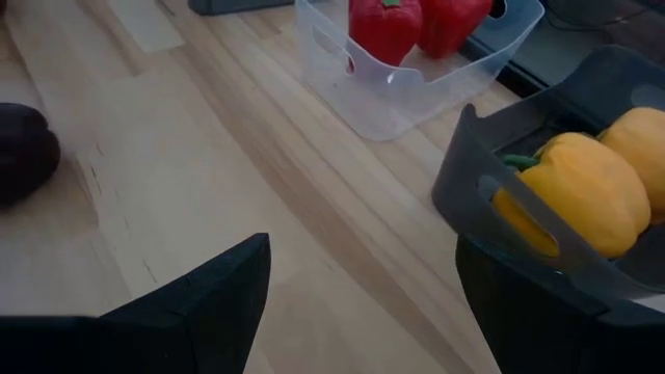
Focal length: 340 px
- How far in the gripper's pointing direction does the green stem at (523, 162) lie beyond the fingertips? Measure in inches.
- 5 in
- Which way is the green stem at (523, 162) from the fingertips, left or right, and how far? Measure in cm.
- right: 12 cm
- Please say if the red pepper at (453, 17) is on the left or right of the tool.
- right
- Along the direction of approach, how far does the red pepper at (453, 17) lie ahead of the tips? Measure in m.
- 0.25 m
